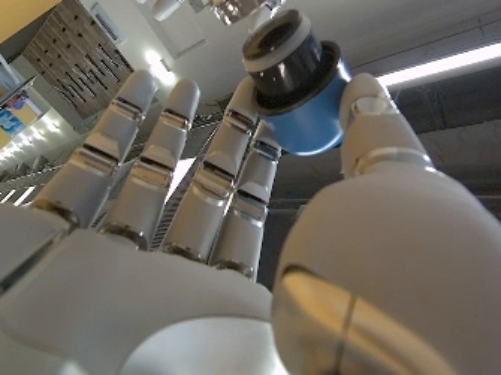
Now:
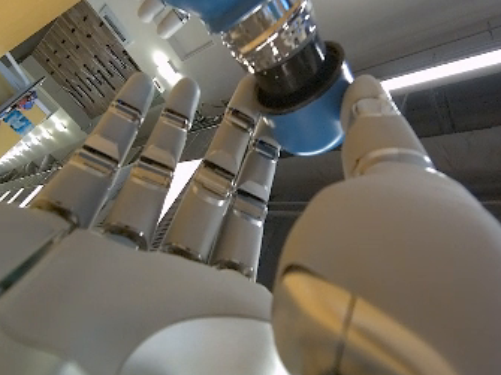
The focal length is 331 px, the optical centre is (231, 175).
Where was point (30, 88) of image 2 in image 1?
[20, 88]
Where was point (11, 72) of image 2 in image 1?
[1, 71]
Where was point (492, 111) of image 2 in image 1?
[483, 107]
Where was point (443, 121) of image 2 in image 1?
[435, 117]
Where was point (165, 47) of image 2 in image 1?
[157, 45]
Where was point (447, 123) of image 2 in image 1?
[440, 119]
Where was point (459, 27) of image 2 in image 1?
[450, 24]
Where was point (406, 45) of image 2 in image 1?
[397, 42]
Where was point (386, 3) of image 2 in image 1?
[378, 0]
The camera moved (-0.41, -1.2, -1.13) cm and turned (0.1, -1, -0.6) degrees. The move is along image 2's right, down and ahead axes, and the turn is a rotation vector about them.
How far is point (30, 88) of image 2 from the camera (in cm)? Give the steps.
Match in image 1: (20, 88)
Lens distortion: small, but non-square pixels can throw off triangulation
Depth ≈ 320.7 cm
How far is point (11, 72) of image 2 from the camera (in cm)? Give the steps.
Match in image 1: (1, 71)
Lens distortion: small, but non-square pixels can throw off triangulation
Depth ≈ 317.2 cm
